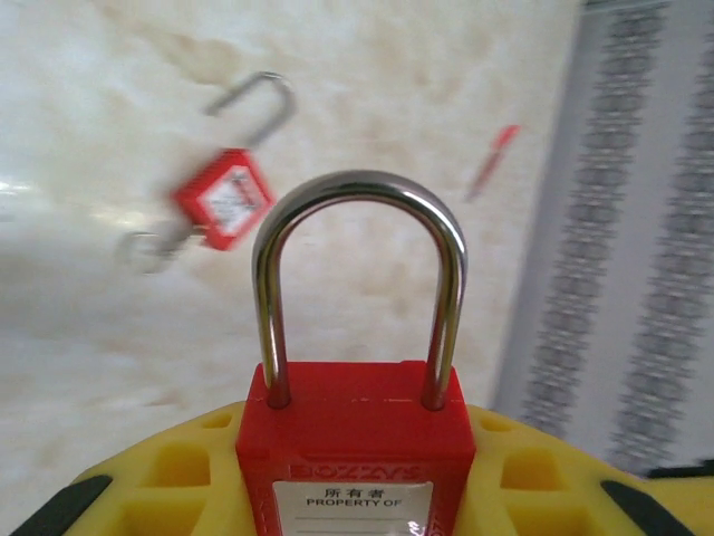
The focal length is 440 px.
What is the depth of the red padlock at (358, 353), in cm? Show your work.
Real span ≈ 3.2 cm
Endpoints: (262, 353), (452, 353)
Span in pixels = 452 - 262 = 190 px
Distance = focal length * real span / span in pixels = 440 * 3.2 / 190 = 7.4 cm
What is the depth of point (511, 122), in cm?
55.7
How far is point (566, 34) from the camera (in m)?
0.65
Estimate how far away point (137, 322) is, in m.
0.23
